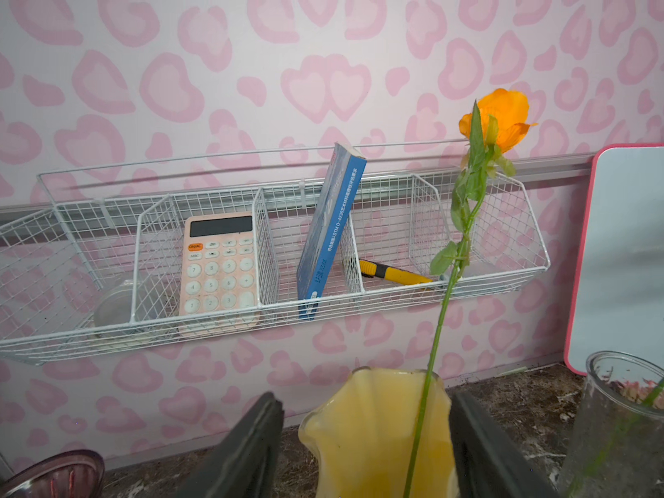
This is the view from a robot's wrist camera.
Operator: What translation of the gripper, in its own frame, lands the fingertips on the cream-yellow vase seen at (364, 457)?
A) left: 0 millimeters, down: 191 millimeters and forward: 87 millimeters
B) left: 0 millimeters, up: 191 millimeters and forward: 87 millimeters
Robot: A)
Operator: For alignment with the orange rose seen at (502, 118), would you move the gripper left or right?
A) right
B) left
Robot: A)
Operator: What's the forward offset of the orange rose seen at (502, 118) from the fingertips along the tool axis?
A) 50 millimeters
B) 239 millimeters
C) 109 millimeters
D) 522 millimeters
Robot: B)
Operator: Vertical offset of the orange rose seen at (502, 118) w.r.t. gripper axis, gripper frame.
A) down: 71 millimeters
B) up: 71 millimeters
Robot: B)
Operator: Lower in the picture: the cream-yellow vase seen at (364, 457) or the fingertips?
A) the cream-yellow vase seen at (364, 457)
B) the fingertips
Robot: A)
